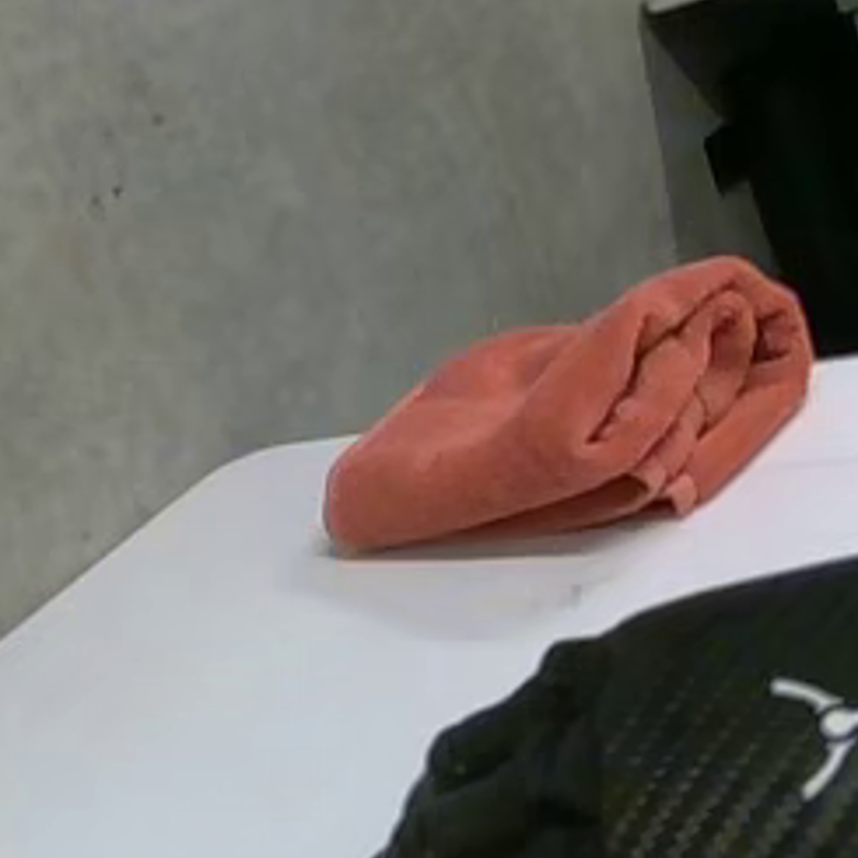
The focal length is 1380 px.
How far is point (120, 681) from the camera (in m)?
0.699
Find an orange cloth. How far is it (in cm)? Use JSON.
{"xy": [586, 411], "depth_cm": 61.4}
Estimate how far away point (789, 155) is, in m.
1.833
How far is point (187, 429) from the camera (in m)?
0.989
